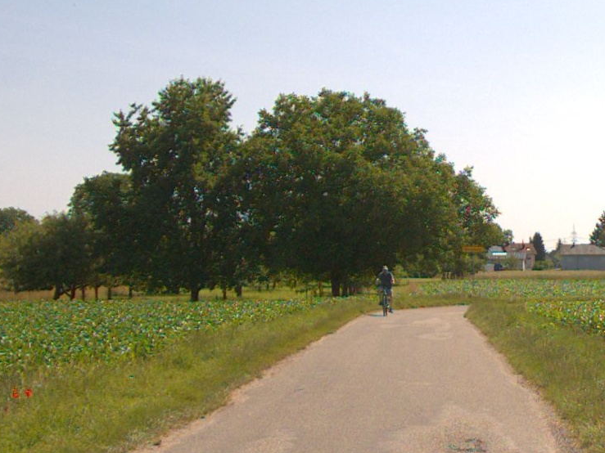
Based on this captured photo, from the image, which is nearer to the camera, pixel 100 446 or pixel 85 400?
pixel 100 446

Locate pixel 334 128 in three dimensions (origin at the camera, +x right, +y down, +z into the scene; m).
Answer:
(1.91, -5.59, 79.86)

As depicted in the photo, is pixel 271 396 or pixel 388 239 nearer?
pixel 271 396

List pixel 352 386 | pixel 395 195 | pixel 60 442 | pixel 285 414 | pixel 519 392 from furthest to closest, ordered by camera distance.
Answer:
pixel 395 195 > pixel 352 386 > pixel 519 392 > pixel 285 414 > pixel 60 442

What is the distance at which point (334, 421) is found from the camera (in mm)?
12907

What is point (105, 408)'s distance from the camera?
13834 millimetres

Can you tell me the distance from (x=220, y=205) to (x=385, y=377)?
6342 cm

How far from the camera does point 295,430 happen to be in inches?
486

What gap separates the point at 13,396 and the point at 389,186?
2453 inches

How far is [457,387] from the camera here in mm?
16426

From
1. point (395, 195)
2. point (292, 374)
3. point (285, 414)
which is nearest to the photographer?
point (285, 414)

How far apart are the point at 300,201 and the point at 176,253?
799 cm

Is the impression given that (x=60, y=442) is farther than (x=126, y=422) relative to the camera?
No

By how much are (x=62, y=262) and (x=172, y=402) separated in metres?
68.0

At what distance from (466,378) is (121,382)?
4.51 m

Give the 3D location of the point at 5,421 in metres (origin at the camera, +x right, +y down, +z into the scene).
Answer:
(-2.62, 1.66, 12.29)

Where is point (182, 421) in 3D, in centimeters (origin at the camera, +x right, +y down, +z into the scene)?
(-119, 187, 1359)

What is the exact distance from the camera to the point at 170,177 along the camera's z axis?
82157 mm

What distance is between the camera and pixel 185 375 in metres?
18.4

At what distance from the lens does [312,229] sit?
77.7 m

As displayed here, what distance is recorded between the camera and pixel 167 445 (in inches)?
468

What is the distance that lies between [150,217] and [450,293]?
63.1ft

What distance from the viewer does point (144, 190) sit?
268 ft
